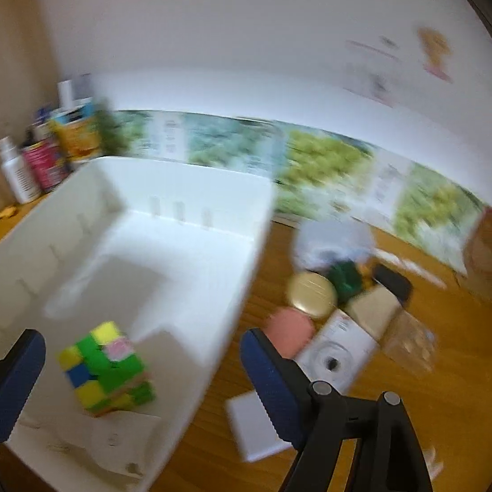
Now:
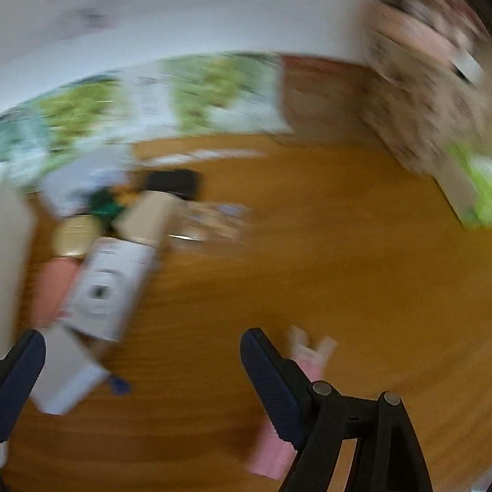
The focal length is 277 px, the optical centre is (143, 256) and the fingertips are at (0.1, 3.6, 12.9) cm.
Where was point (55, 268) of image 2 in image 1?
[289, 319]
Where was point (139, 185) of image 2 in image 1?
[372, 272]
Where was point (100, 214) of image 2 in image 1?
[340, 286]
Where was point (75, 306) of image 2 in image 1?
[308, 367]
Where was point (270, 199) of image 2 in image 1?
[443, 333]
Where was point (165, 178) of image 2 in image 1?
[390, 277]
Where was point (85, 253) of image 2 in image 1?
[323, 318]
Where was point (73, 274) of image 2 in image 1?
[310, 335]
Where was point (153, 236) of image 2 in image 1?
[377, 330]
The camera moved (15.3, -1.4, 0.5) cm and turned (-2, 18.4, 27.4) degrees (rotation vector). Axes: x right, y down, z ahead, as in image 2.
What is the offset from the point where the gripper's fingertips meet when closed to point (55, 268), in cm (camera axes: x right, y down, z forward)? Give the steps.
In image 1: (289, 319)
Lens distortion: too large to triangulate
Depth by eye ≈ 25.3 cm
Right of the camera ≈ -8.4 cm
Down from the camera ≈ 1.2 cm
From the fingertips = (right, down, depth) - fingertips = (-8.4, 1.2, 25.3) - (0.1, 3.6, 12.9) = (-8.5, -2.4, 12.4) cm
Is that point where the fingertips would close? no
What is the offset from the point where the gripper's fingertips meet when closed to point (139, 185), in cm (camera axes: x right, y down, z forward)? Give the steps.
In image 1: (372, 272)
Lens distortion: too large to triangulate
Depth by eye ≈ 28.3 cm
Right of the camera = (x - centre x) · depth / focal length = (139 - 143) · 28.3 / 277 = -0.4 cm
Down from the camera = (y - centre y) · depth / focal length = (185 - 256) · 28.3 / 277 = -7.3 cm
From the fingertips = (right, down, depth) - fingertips = (-0.4, -7.3, 28.3) - (0.1, 3.6, 12.9) = (-0.5, -10.9, 15.4) cm
Is that point where the fingertips would close? no
